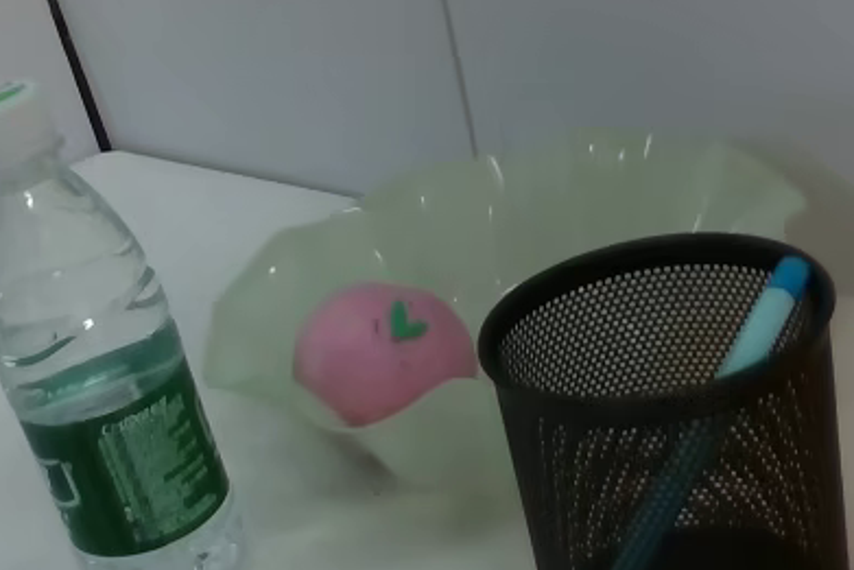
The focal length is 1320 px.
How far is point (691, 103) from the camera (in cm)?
52.3
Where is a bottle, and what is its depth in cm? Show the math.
Location: (81, 341)
Edges: (0, 382), (168, 314)
Size in pixels = sqrt((168 - 0)^2 + (382 - 314)^2) = 181 px
True size ≈ 5.7 cm
Distance = focal length * true size / size in pixels = 1320 * 5.7 / 181 = 41.6 cm
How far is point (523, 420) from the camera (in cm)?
32.4
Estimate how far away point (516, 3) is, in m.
0.571
